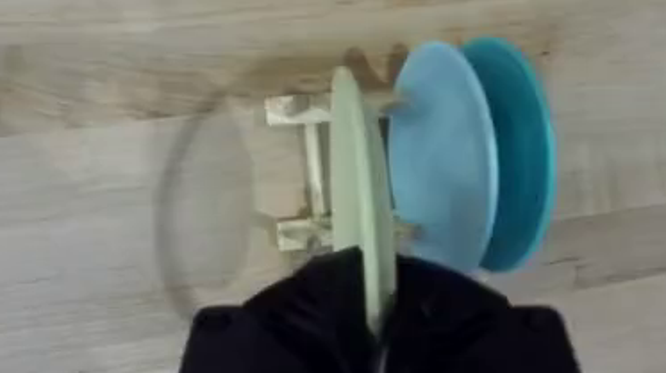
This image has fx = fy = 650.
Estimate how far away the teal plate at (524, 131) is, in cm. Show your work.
Actual size ≈ 9.8 cm
Edges: (503, 40), (523, 260)
Size in the image = √((523 − 503)² + (260 − 40)²) = 221 px
Distance from the camera = focal length × actual size / size in the image = 650 × 9.8 / 221 = 28.8 cm
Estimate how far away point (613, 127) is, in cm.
40.4
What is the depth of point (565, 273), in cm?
40.5
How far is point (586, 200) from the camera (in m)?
0.404
